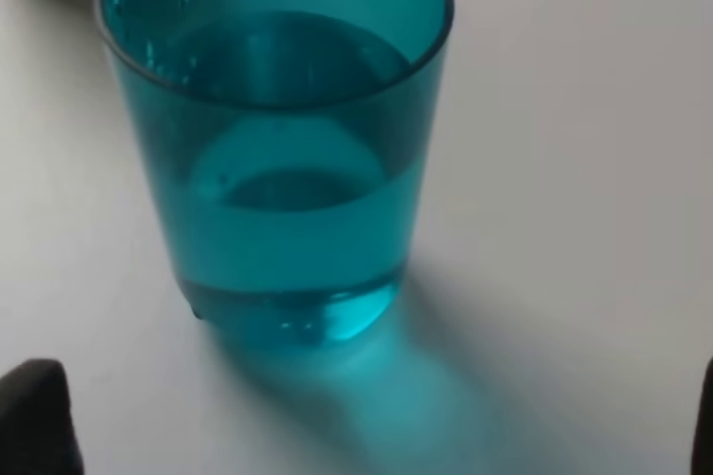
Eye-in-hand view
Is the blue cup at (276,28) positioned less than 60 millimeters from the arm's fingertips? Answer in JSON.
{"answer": false}
